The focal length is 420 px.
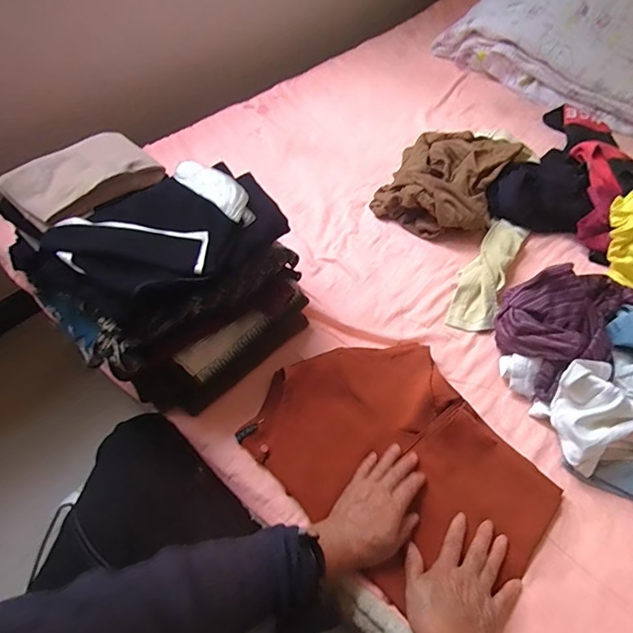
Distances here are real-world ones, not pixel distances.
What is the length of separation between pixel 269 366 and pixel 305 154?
619mm

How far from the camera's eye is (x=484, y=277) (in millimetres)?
760

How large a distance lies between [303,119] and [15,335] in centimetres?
104.1

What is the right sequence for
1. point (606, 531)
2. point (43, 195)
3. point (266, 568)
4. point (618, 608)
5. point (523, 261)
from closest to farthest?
point (266, 568)
point (618, 608)
point (606, 531)
point (43, 195)
point (523, 261)

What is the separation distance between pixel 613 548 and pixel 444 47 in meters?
1.453

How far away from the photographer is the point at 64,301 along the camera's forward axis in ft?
1.742

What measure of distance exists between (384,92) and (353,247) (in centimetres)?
65.8

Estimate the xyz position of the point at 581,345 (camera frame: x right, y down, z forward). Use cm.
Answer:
(38.1, 4.2, 60.2)

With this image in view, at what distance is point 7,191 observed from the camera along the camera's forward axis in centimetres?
62.5

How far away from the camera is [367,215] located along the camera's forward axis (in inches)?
35.06

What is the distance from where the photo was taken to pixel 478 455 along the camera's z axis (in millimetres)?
573

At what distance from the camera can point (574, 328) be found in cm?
61.6

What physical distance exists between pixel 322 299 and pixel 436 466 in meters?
0.329

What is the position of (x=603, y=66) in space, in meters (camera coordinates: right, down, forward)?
(0.781, -0.680, 1.143)

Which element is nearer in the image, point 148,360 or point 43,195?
point 148,360

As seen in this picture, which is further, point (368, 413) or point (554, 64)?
point (554, 64)

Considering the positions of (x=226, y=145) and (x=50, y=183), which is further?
(x=226, y=145)

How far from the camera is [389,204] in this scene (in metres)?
0.864

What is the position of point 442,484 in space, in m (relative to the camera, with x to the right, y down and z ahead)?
(0.168, 0.224, 0.558)

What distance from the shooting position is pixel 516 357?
642 millimetres

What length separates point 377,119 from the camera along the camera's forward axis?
1.123 metres

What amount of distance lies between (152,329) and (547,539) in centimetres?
56.1

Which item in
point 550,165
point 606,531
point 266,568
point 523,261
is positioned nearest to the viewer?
point 266,568
